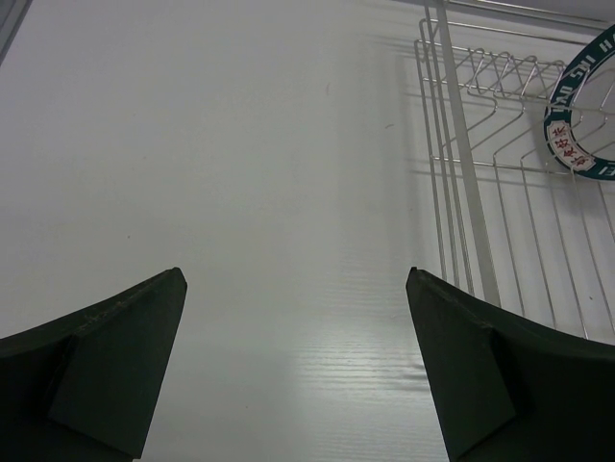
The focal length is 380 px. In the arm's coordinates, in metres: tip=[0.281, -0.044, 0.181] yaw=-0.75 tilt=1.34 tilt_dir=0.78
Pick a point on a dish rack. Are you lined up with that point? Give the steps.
Dish rack: at (526, 236)
Spot straight below the gripper: (267, 351)
Error right in the picture ≈ 0.262 m
Error up in the picture ≈ 0.117 m
Picture right, in the arm's axes = (cos(yaw), sin(yaw)) = (cos(-0.75), sin(-0.75)) = (0.732, -0.682)
Picture up, in the arm's axes = (-sin(yaw), cos(yaw)) = (0.682, 0.732)
Move = error right * picture right + error up * picture up = 0.262 * (0.732, -0.682) + 0.117 * (0.682, 0.732) = (0.272, -0.093) m
Goal = tip + move = (0.281, -0.044) + (0.272, -0.093) = (0.553, -0.137) m
Length of the move = sqrt(0.272^2 + (-0.093)^2) = 0.287 m
Lined up (within 0.02 m)? 0.287 >= 0.02, so no
